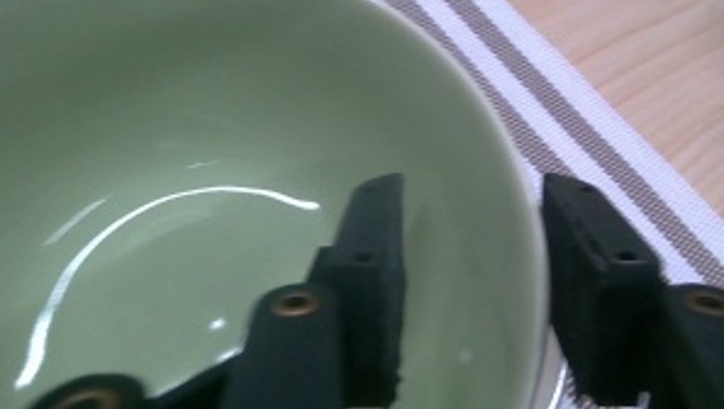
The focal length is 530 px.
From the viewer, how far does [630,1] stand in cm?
23.0

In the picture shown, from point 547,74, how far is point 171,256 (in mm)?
149

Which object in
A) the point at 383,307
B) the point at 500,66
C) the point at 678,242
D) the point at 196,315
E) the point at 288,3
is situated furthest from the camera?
the point at 500,66

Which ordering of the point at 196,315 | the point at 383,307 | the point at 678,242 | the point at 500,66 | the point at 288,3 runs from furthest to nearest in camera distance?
1. the point at 500,66
2. the point at 678,242
3. the point at 196,315
4. the point at 288,3
5. the point at 383,307

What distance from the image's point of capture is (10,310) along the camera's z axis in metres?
0.117

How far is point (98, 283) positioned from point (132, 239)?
0.013 metres

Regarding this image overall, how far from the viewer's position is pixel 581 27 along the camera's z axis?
0.216m

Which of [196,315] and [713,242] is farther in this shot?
[713,242]

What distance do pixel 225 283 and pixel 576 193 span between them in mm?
88

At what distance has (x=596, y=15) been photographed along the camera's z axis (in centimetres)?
22.1

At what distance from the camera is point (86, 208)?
130 millimetres

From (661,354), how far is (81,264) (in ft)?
0.399

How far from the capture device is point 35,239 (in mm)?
121

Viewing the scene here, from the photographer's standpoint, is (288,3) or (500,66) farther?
(500,66)

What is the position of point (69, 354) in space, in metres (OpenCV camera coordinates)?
(-0.061, 0.031, 0.119)

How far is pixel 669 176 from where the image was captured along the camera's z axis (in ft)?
0.608

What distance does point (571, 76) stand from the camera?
7.93 inches

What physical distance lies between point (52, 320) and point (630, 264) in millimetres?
116

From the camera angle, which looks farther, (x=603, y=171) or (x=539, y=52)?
(x=539, y=52)

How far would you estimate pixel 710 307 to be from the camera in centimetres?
6.3

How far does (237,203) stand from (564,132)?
0.118m

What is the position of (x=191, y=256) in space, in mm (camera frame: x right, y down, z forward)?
(-42, 13, 138)

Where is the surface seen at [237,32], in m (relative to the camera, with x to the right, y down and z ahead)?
(-0.023, -0.033, 0.103)
